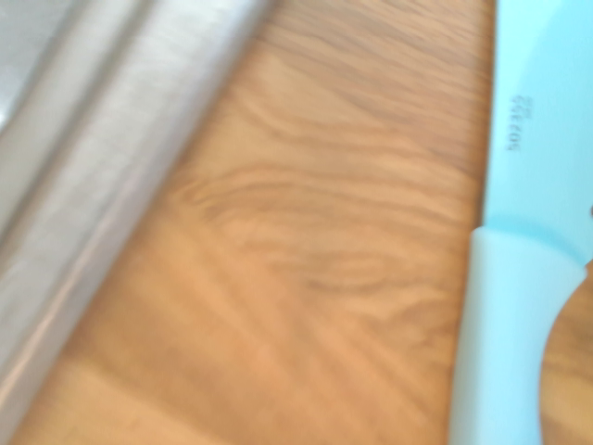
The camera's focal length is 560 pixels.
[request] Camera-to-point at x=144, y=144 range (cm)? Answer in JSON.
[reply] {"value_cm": 14.7}
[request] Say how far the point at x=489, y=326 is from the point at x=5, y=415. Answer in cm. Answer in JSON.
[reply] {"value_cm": 13.3}
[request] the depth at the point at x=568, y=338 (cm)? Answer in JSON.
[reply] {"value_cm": 16.3}
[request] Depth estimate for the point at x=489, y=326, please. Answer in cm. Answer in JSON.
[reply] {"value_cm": 15.7}
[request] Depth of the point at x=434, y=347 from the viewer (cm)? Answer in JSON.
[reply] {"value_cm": 16.2}
